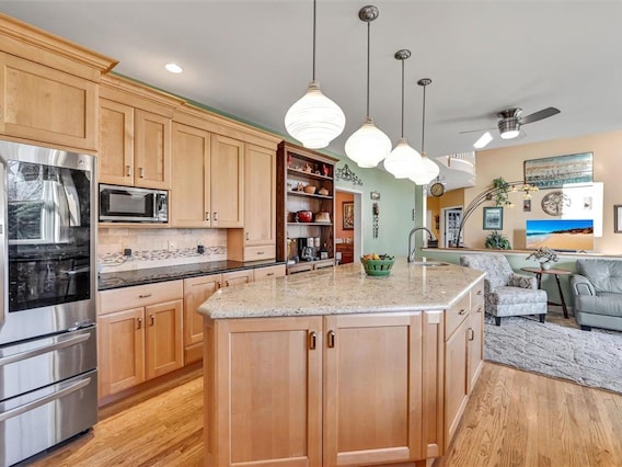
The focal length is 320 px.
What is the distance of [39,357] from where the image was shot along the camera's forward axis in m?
1.80

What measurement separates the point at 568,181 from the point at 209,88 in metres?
8.02

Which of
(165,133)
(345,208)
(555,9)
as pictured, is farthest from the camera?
(345,208)

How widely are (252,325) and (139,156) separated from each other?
195 cm

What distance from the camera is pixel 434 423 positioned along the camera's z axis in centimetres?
156

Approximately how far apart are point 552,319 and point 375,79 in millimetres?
4023

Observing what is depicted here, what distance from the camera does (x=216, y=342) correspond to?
1.43 m

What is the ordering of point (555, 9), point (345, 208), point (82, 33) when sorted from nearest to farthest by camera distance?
point (555, 9) → point (82, 33) → point (345, 208)

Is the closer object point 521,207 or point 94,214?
point 94,214

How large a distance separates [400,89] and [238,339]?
264cm

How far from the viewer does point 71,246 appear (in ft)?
6.34

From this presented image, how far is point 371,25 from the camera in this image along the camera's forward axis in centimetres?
203

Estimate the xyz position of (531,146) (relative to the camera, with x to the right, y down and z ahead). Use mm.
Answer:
(5356, -2109, 7421)

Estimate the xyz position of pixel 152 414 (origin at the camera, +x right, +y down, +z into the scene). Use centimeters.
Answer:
(-108, 125, 222)

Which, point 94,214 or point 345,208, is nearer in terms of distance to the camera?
point 94,214

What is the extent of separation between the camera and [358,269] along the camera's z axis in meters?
2.75

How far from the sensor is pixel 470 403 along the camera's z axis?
224 centimetres

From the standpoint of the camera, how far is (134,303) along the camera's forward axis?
93.6 inches

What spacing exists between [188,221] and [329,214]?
7.17 feet

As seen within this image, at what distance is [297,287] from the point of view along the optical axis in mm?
1891

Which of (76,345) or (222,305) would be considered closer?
(222,305)

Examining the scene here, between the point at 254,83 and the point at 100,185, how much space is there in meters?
1.54

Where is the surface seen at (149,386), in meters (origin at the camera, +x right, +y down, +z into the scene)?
(-1.28, 1.22, 2.58)
